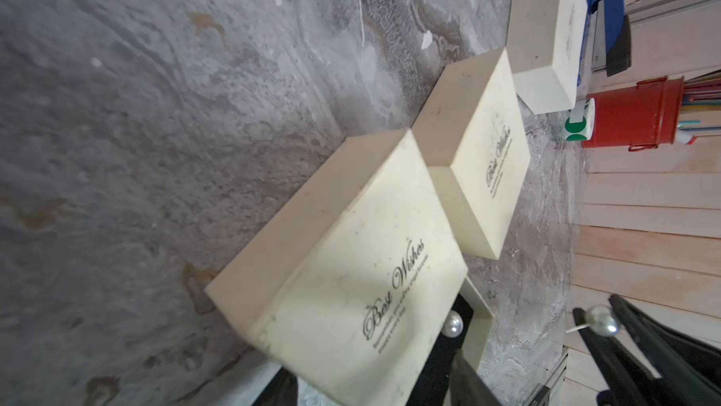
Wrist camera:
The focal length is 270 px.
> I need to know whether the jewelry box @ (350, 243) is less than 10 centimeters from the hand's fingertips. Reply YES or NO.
YES
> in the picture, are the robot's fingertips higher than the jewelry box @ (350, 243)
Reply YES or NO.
NO
